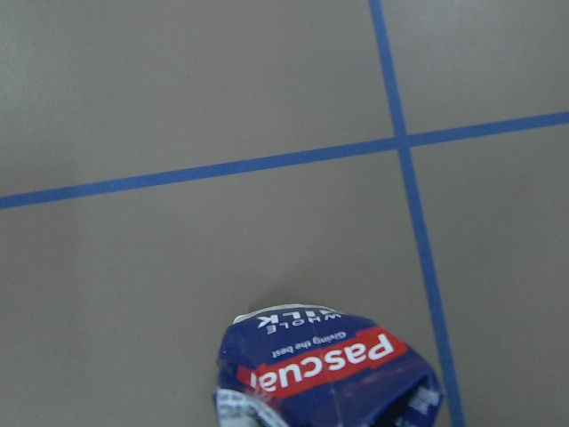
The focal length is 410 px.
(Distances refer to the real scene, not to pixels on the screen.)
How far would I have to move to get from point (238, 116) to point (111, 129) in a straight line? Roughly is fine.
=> I'd say 10 cm.
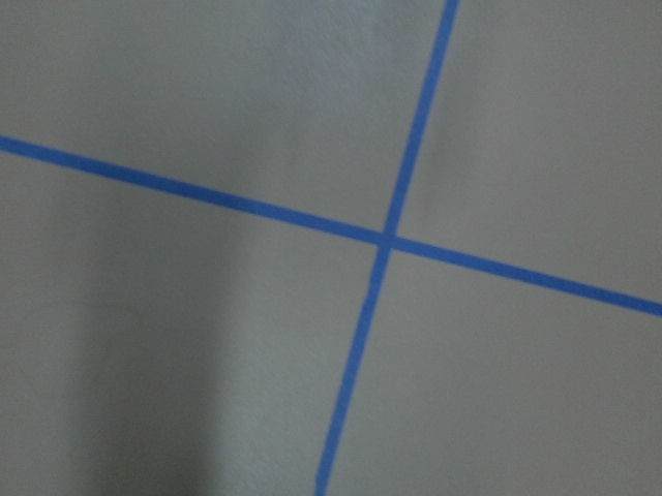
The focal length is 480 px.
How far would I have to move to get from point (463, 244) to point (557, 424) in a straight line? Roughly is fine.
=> I'd say 15 cm.
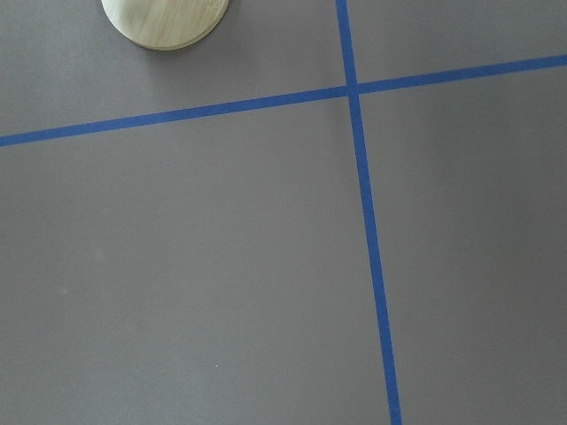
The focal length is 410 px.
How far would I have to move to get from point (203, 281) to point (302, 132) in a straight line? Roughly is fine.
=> I'd say 17 cm.
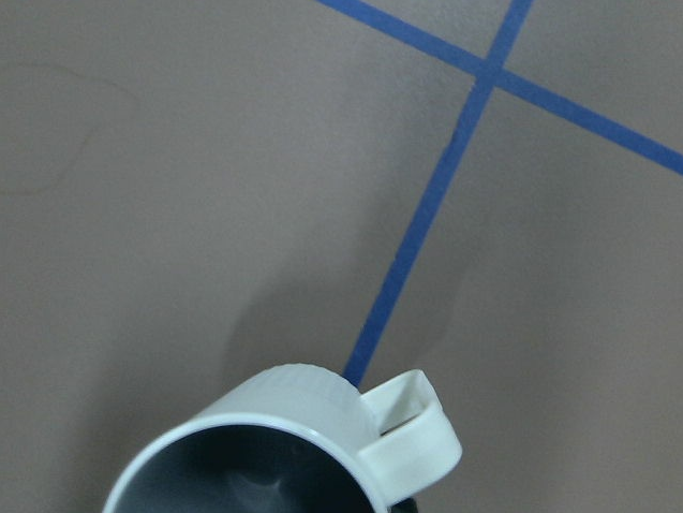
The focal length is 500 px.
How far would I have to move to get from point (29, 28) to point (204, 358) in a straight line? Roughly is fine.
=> I'd say 19 cm.
